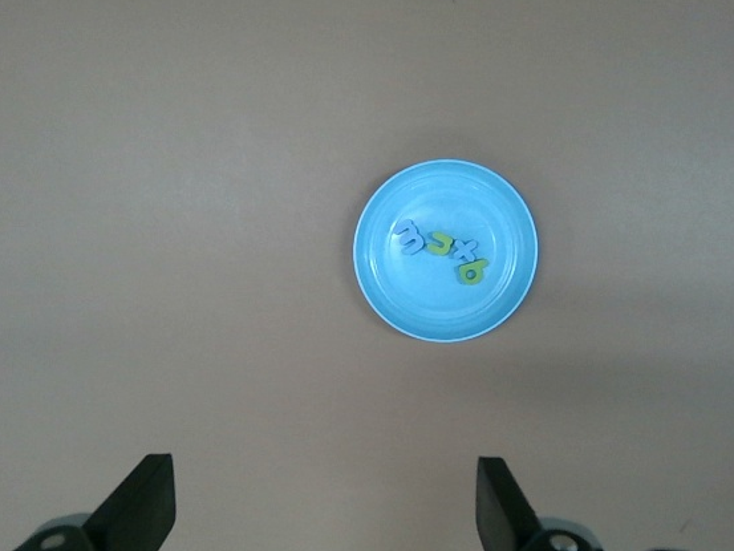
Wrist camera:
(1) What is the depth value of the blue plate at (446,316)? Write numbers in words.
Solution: Fifty-eight centimetres.
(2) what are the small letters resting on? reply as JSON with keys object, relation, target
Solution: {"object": "letters", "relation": "on", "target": "blue plate"}
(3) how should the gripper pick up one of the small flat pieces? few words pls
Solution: pinch gently by the edges
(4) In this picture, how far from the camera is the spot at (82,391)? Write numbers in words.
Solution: Sixty-three centimetres.
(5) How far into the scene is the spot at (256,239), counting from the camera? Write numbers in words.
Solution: Sixty centimetres.
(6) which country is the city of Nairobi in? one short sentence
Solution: Nairobi is in Kenya.
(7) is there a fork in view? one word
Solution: No
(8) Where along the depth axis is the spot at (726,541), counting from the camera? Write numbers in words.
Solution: Fifty-nine centimetres.
